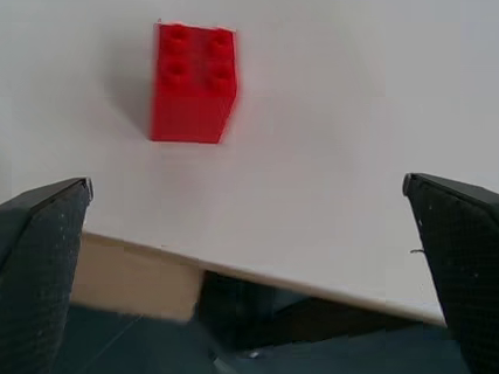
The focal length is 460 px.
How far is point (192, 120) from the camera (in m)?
0.157
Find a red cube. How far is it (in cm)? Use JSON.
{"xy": [195, 88], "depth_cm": 14.6}
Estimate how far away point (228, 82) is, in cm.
14.6
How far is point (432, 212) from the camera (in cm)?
9.2
